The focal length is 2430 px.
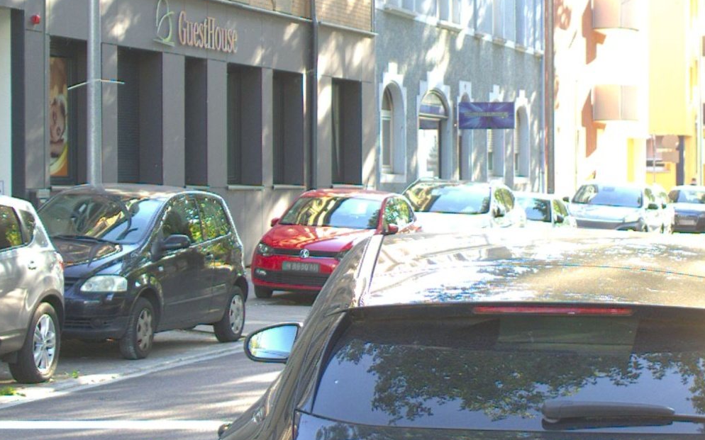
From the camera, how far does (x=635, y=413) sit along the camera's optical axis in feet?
17.2

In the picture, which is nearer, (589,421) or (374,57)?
(589,421)

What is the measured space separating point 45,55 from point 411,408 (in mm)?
25711

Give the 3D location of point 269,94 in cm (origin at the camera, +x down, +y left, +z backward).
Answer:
(-209, 138, -4076)

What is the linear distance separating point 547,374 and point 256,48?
33814 mm

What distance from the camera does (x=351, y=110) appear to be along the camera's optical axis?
153ft

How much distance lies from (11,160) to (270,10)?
33.0 ft

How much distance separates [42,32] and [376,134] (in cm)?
1660

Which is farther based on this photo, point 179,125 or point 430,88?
point 430,88

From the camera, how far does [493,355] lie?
5.53m

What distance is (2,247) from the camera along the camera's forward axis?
18704 mm

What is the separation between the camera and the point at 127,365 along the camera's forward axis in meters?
21.3

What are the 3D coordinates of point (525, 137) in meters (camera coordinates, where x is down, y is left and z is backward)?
(-2.06, -4.32, -60.89)

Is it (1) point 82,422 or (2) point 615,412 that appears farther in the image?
(1) point 82,422

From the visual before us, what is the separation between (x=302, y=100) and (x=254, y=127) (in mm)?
2645

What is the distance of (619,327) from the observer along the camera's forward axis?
5529 millimetres

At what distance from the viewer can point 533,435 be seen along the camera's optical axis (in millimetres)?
5348

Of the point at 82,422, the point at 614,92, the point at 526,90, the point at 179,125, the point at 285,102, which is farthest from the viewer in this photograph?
the point at 614,92

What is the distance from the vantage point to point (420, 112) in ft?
165

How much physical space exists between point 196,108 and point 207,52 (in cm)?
107

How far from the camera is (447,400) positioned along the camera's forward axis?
17.4 ft

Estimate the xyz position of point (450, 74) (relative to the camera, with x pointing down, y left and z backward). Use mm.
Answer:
(-3111, -2116, -52596)

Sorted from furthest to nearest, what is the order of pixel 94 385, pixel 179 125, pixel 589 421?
pixel 179 125, pixel 94 385, pixel 589 421
